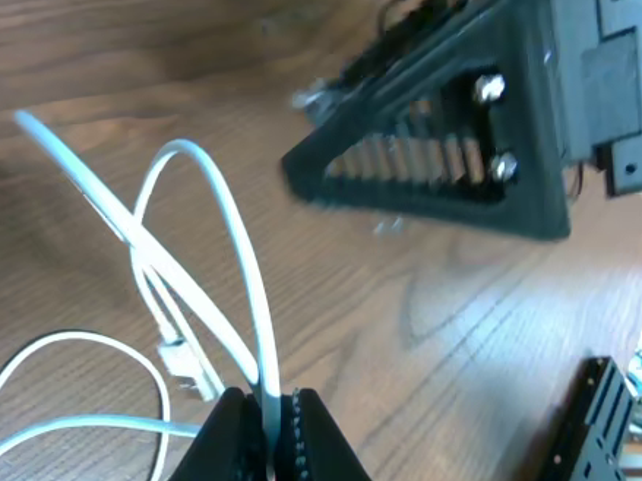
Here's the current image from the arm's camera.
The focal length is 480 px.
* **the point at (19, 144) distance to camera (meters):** 0.223
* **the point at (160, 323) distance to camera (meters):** 0.238
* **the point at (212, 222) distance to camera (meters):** 0.282
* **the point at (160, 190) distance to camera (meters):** 0.266
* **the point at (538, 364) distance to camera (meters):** 0.468
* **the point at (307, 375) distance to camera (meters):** 0.297
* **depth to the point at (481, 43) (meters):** 0.115
